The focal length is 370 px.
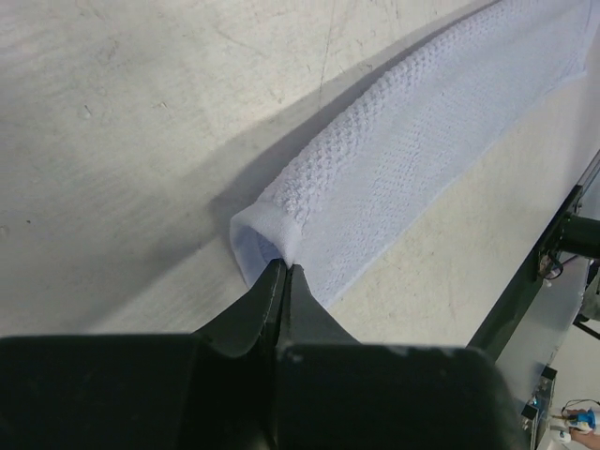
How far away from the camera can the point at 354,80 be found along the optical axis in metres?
0.208

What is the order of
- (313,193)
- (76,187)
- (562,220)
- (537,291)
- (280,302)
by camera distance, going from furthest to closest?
(537,291) > (562,220) > (313,193) > (76,187) > (280,302)

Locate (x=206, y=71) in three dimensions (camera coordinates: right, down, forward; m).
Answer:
(-0.037, -0.064, 0.150)

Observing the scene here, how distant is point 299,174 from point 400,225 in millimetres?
124

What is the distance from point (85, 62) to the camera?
0.121m

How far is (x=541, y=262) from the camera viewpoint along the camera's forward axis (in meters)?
0.571

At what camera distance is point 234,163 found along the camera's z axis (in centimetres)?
17.0

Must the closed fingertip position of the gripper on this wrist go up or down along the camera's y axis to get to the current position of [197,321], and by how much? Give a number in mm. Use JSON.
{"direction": "down", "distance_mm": 27}

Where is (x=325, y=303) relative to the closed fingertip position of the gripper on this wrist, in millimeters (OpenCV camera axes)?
(23, 30, 85)

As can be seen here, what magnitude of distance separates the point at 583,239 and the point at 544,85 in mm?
301

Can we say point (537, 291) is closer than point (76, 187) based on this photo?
No

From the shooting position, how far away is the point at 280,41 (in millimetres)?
170

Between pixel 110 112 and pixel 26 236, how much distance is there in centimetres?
5.1

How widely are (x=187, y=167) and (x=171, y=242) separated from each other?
0.033 metres

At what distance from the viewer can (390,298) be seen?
29.7cm

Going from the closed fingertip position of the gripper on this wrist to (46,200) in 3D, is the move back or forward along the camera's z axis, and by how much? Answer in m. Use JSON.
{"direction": "back", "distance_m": 0.026}

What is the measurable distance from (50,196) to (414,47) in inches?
8.74

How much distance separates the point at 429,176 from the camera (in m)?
0.282

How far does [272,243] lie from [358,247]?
0.095 m

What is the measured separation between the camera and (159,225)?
153mm

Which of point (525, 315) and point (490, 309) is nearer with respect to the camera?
point (490, 309)

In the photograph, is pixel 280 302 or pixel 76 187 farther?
pixel 76 187

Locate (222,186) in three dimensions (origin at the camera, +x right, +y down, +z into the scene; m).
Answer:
(-0.034, -0.020, 0.168)

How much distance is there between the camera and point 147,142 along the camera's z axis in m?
0.141

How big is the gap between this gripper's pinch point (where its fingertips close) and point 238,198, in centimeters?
4.8

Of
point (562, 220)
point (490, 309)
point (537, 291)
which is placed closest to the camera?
point (490, 309)

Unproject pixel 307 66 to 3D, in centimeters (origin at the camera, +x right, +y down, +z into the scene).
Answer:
(0.5, -8.2, 18.4)
